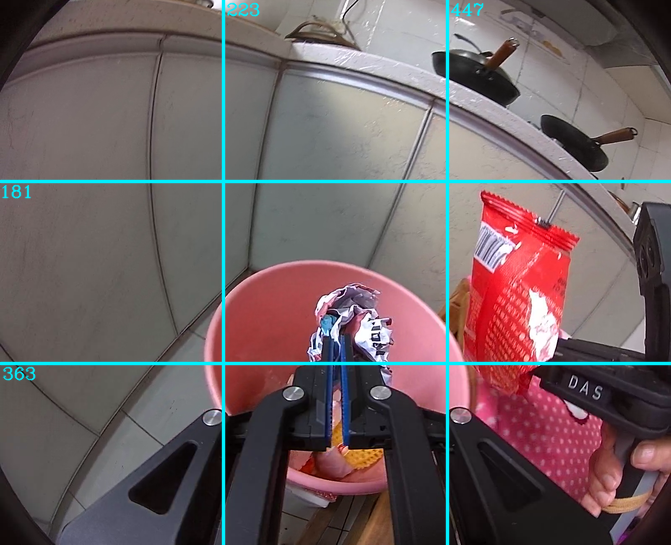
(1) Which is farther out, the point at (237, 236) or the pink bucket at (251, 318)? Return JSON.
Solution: {"value": "point at (237, 236)"}
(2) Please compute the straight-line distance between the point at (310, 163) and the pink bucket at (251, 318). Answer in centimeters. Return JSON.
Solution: {"value_cm": 50.1}
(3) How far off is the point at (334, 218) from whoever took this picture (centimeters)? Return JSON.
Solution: {"value_cm": 68.3}
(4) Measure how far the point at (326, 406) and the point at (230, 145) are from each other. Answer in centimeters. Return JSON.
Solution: {"value_cm": 57.9}
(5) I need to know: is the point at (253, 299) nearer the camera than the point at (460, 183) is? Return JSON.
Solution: {"value": true}
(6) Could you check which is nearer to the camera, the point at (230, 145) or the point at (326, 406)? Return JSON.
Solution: {"value": "point at (326, 406)"}
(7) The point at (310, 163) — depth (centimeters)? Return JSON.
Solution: {"value_cm": 61.7}
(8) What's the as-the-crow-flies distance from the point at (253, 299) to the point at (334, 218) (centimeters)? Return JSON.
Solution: {"value_cm": 48.9}
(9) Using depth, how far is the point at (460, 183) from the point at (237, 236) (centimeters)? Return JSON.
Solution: {"value_cm": 62.0}
